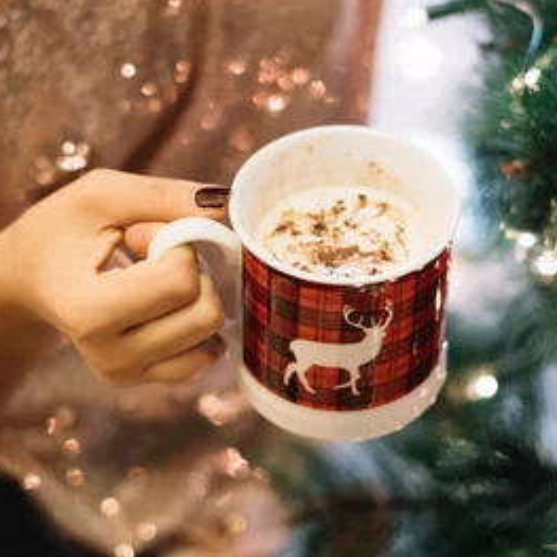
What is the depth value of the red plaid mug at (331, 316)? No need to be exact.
0.63 meters
